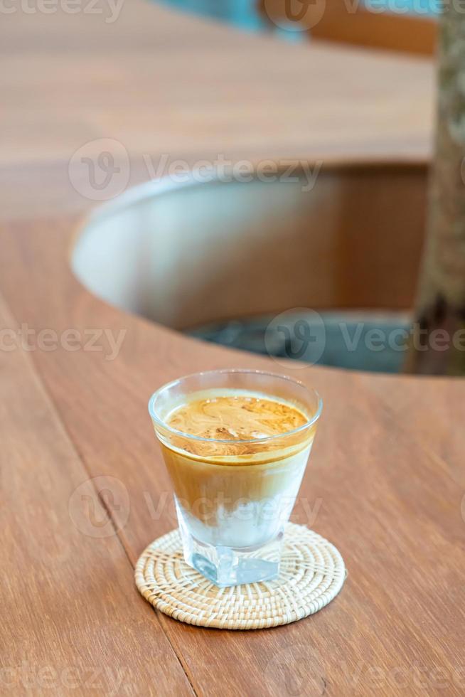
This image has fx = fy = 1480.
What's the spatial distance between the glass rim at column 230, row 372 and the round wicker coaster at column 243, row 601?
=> 11.9 cm
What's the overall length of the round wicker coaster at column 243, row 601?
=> 9.7 cm
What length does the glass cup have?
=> 9.9 cm
